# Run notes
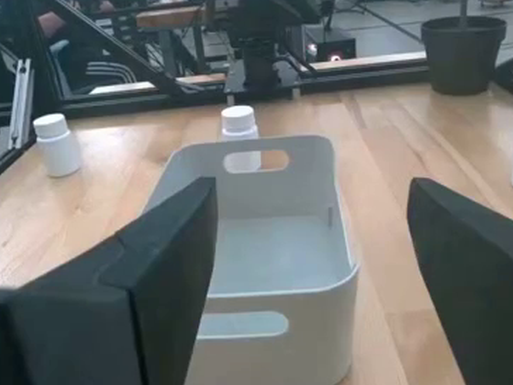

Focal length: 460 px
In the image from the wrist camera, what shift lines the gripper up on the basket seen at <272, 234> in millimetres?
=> left 11 mm, down 175 mm
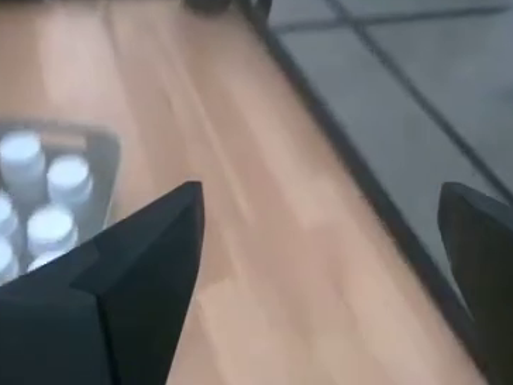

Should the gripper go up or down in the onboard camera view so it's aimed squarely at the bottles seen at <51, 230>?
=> down
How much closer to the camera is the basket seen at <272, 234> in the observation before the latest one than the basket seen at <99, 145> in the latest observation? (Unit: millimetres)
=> 71 mm
